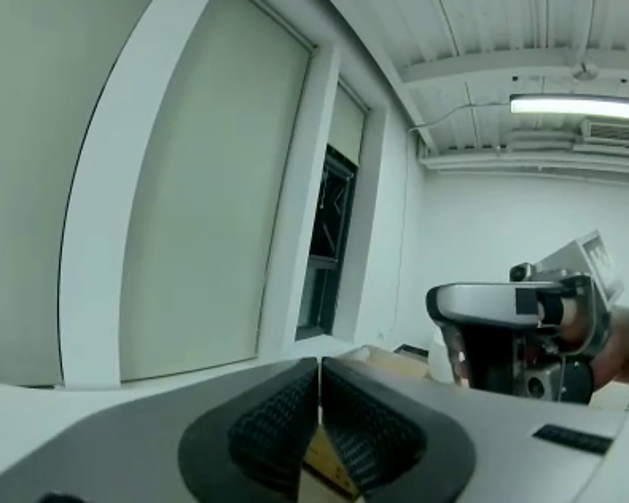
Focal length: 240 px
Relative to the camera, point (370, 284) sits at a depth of 210.4 cm.
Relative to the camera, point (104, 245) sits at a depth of 65.0 cm.
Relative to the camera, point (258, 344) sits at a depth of 143.1 cm.
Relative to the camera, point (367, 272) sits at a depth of 203.3 cm.
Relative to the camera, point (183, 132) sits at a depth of 93.9 cm.
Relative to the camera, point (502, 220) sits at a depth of 254.4 cm.
